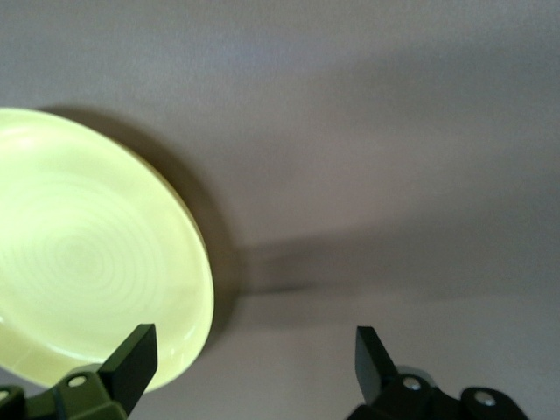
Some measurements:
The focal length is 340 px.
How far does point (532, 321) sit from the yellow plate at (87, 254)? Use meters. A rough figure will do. approx 0.26 meters
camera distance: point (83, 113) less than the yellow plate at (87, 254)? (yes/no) yes
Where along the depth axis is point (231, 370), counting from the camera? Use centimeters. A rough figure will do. It's about 23 centimeters away.
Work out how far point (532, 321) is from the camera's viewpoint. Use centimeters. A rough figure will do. 19 centimeters from the camera.
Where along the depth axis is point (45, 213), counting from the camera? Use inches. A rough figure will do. Approximately 8 inches.
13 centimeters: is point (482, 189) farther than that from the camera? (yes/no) yes
